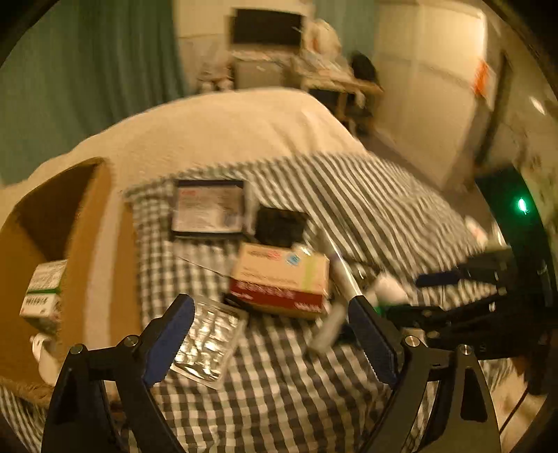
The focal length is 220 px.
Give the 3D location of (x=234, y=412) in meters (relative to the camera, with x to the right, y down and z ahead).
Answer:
(-0.035, 0.164, 0.149)

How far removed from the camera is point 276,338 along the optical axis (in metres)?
0.20

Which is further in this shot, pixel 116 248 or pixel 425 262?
pixel 425 262

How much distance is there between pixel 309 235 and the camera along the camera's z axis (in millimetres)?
274

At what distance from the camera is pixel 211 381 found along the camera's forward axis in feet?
0.55

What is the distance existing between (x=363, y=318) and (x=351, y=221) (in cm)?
23.2

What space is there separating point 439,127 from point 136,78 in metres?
2.40

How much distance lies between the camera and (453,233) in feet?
0.94

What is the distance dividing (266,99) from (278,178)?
12.19 inches

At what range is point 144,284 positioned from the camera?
0.773 ft

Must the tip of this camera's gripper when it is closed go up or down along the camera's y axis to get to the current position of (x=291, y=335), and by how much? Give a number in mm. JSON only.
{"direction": "down", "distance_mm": 67}

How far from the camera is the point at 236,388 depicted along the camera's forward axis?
16.6 cm

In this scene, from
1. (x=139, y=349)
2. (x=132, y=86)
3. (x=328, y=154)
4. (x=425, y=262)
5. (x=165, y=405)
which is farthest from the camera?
(x=132, y=86)

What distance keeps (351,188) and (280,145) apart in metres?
0.17

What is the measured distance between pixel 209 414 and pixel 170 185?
0.33m

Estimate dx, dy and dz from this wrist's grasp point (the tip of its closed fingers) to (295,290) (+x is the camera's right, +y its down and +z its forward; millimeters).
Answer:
(24, 21, 83)

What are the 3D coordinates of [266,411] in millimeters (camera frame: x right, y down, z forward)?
(-5, 160, 149)

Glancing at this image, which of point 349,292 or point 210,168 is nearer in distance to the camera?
point 349,292

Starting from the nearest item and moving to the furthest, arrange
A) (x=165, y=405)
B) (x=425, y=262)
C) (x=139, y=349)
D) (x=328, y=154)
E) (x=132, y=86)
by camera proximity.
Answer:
(x=139, y=349)
(x=165, y=405)
(x=425, y=262)
(x=328, y=154)
(x=132, y=86)

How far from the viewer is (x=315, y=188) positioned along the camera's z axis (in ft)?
1.11

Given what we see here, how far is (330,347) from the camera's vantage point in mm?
195

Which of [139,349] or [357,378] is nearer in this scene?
[139,349]

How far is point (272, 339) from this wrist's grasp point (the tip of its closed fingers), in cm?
9.9

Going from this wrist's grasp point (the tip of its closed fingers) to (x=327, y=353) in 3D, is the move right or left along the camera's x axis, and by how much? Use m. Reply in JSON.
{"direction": "right", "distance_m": 0.056}

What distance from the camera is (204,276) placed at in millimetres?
251

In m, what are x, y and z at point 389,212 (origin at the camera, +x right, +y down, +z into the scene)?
(0.189, -0.039, 0.312)
